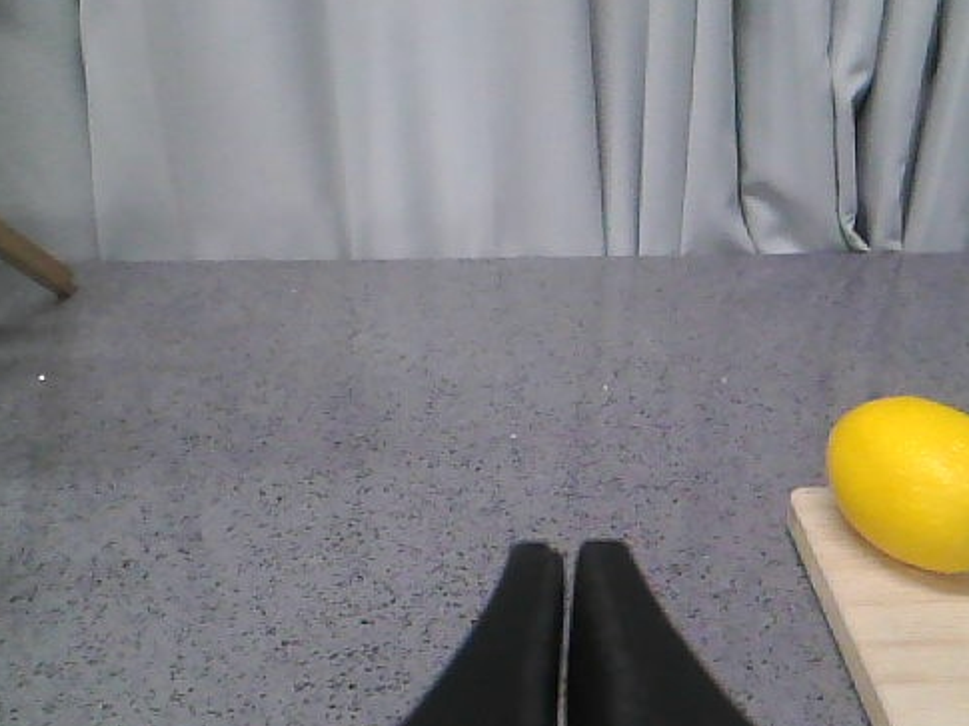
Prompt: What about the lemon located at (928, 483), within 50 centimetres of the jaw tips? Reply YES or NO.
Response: YES

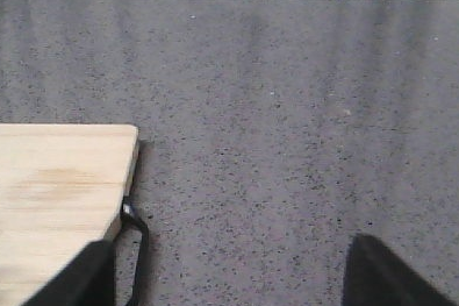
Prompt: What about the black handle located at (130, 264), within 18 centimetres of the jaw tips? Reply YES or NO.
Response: NO

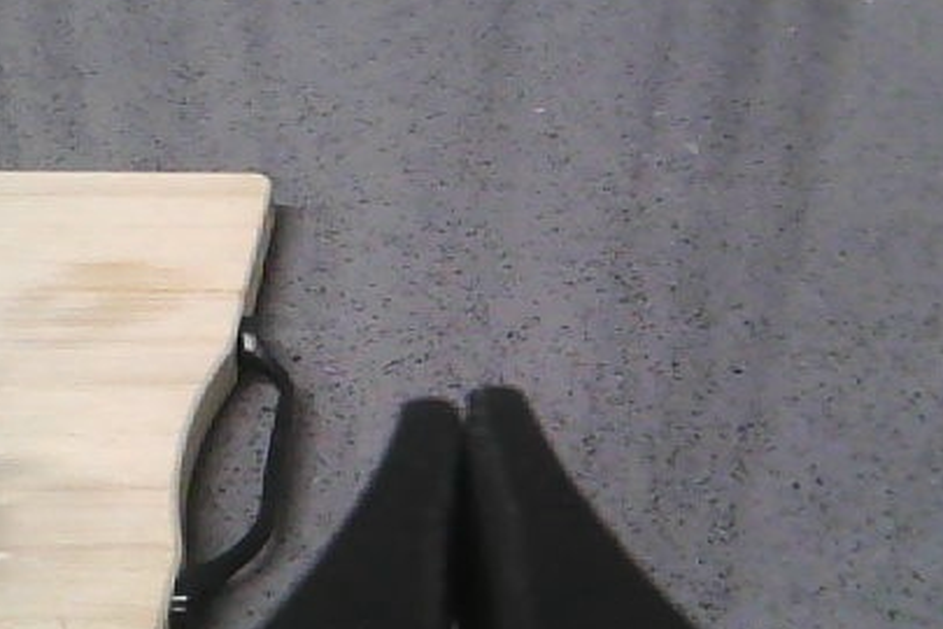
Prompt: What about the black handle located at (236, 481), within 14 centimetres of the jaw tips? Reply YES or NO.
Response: NO

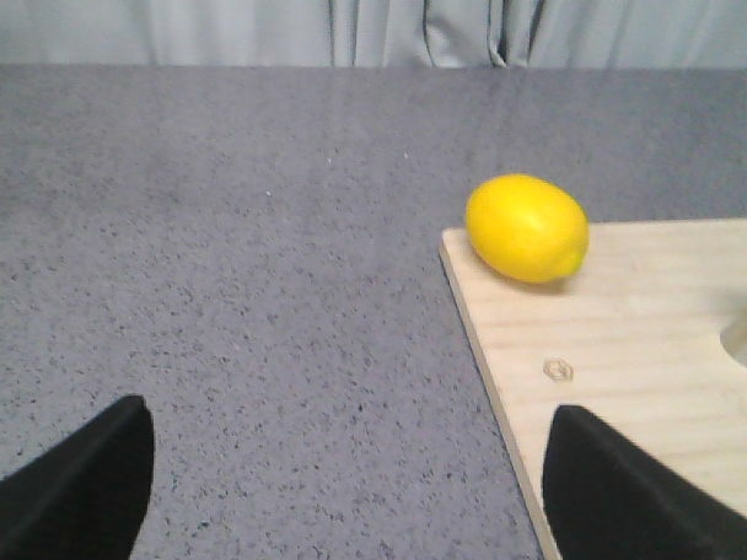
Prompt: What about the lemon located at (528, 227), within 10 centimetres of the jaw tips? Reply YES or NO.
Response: NO

